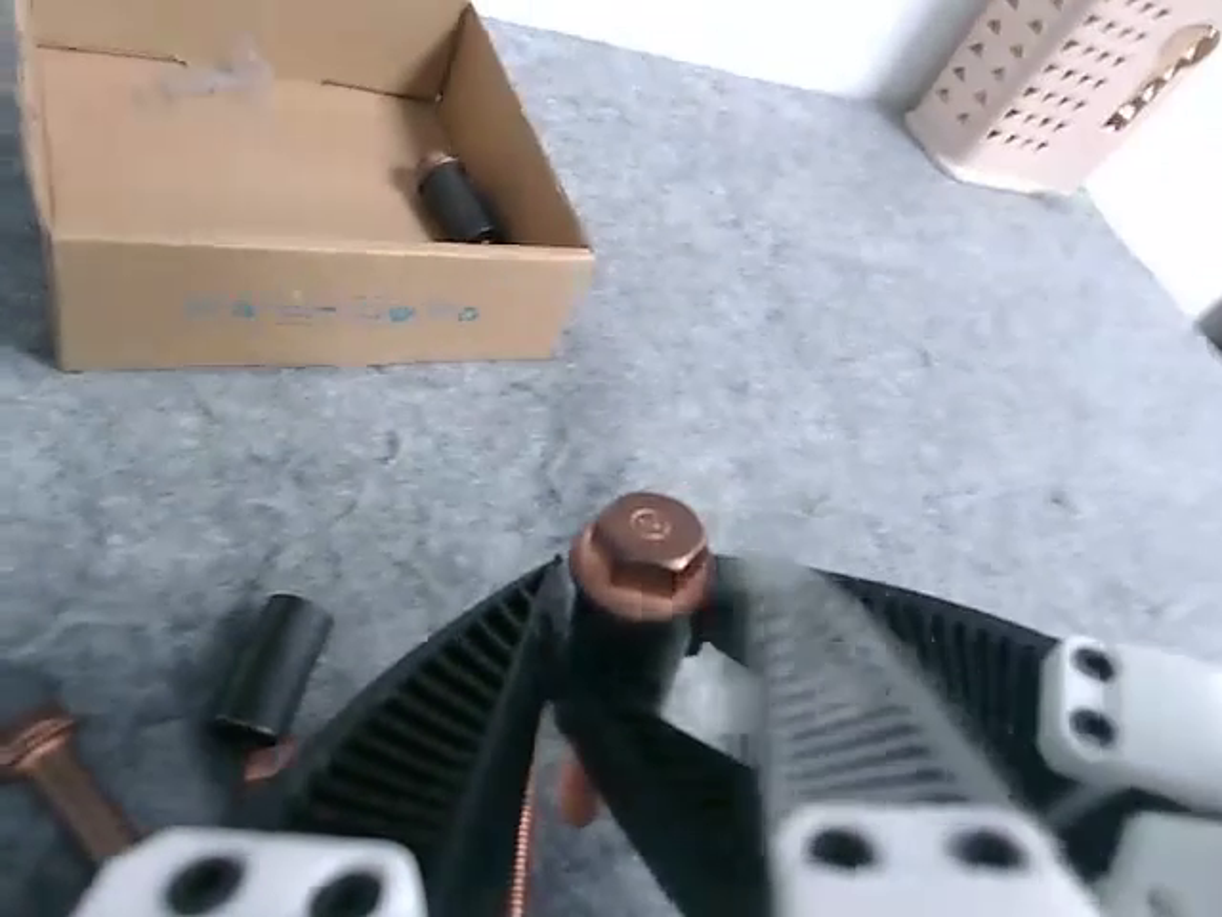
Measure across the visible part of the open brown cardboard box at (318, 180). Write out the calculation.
Actual span ≈ 15.5 cm
Edge pixels: (32, 185), (557, 177)
Span in the image = √((557 − 32)² + (185 − 177)²) = 525 px
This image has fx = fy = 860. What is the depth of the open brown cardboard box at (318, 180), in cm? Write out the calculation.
Distance = focal length × actual span ÷ span in the image = 860 × 15.5 ÷ 525 = 25.4 cm
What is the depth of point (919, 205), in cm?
50.8
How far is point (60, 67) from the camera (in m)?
0.30
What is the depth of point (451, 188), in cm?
32.0
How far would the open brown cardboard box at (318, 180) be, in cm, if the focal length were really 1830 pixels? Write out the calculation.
Distance = focal length × actual span ÷ span in the image = 1830 × 15.5 ÷ 525 = 54.0 cm
